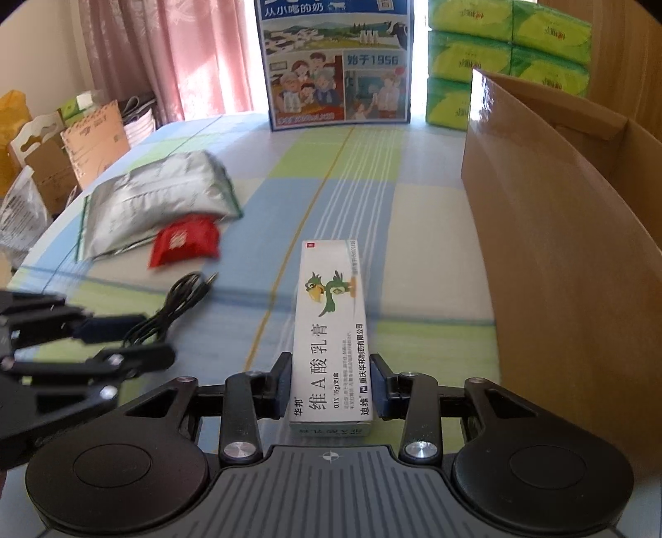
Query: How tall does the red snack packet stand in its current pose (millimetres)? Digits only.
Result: 21
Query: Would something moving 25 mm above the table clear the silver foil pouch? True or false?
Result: False
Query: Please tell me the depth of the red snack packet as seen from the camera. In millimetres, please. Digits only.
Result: 240
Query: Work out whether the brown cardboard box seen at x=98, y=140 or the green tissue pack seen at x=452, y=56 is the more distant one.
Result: brown cardboard box
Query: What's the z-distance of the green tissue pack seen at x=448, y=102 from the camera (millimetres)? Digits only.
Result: 396
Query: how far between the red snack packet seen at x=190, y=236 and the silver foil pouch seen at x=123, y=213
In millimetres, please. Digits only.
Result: 91
